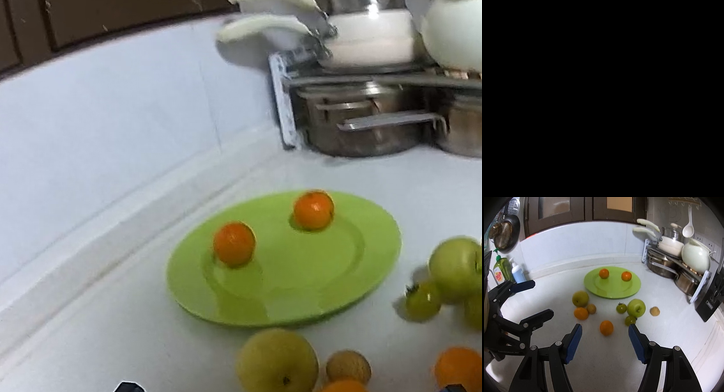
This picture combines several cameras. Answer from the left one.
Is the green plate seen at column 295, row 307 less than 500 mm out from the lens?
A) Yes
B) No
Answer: A) Yes
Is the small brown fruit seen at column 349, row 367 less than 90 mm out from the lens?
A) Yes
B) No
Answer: B) No
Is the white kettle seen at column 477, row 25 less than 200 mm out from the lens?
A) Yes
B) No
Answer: B) No
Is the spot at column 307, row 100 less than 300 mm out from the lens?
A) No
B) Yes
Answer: A) No
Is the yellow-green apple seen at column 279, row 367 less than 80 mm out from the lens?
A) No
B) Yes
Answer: A) No
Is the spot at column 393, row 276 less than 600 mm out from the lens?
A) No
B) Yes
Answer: B) Yes
